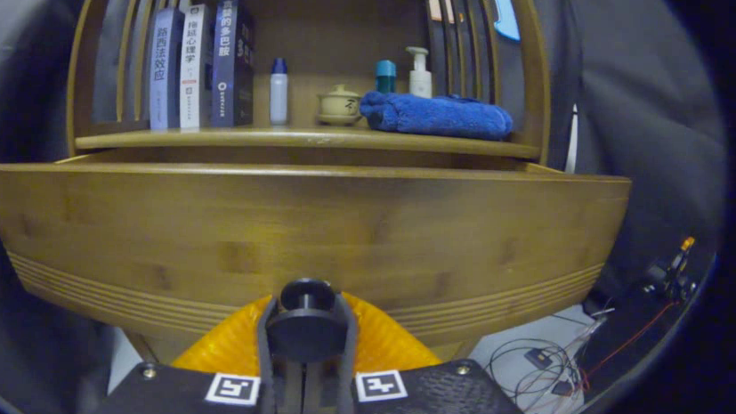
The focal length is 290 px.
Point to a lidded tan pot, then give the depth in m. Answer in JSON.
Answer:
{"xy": [340, 106], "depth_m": 0.474}

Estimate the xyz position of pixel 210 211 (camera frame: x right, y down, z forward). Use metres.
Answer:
(-0.083, 0.004, 0.140)

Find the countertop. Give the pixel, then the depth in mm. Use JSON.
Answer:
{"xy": [302, 140], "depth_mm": 242}

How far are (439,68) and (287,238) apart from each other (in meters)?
0.565

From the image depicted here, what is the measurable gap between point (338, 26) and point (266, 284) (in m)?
0.601

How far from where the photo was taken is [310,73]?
0.530 meters

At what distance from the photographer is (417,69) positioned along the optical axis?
50.7 centimetres

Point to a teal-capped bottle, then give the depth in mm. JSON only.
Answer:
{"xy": [385, 76], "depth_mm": 485}

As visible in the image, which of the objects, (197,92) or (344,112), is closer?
(197,92)

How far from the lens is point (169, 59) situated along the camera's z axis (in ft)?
1.049

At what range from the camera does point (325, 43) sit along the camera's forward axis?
1.683 feet

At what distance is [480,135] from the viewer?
33.6cm

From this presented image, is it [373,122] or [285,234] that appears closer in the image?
[285,234]

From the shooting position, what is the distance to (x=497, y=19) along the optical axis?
2.075ft

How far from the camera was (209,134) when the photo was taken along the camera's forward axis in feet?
0.736

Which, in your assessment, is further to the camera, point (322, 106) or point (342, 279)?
point (322, 106)

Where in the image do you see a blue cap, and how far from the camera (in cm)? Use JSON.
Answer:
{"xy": [279, 66], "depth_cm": 44.1}

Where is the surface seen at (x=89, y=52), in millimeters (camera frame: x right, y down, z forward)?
(-301, -200, 164)

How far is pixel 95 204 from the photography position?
121 mm

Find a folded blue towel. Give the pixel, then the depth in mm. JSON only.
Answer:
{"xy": [435, 115], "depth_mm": 318}

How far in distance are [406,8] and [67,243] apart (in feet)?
2.458

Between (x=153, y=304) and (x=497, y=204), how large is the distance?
241mm
